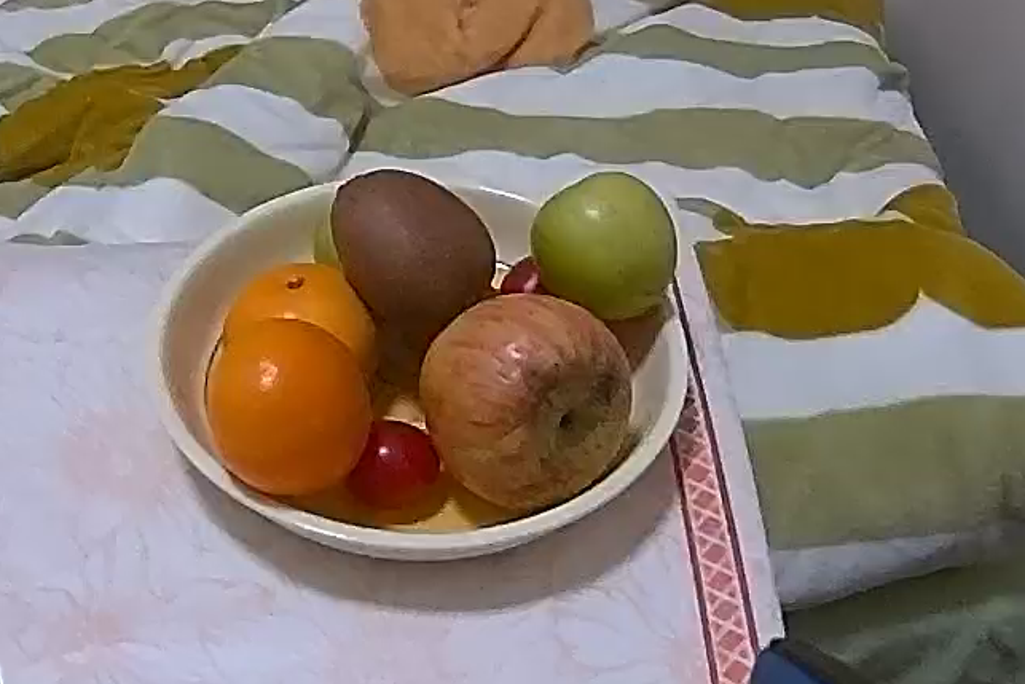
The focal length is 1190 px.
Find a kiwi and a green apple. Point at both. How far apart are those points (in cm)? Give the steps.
Kiwi: at (415, 254), depth ≈ 42.1 cm
Green apple: at (601, 233), depth ≈ 43.1 cm
Difference in the image plane ≈ 7.0 cm
Depth difference = 43.1 - 42.1 = 1.0 cm
Distance = √(difference in the image plane² + depth difference²) = √(7.0² + 1.0²) = 7.1 cm
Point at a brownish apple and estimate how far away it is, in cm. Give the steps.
Location: (522, 385)
Opposite edges: (481, 301), (578, 494)
Apparent span = √((578 - 481)² + (494 - 301)²) = 216 px
Actual span ≈ 7.2 cm
Depth = focal length × actual span / apparent span = 1190 × 7.2 / 216 = 39.7 cm
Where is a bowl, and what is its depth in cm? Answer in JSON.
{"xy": [282, 225], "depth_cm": 50.1}
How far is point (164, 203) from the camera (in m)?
0.792
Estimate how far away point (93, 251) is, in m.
0.556
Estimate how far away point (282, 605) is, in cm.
39.5
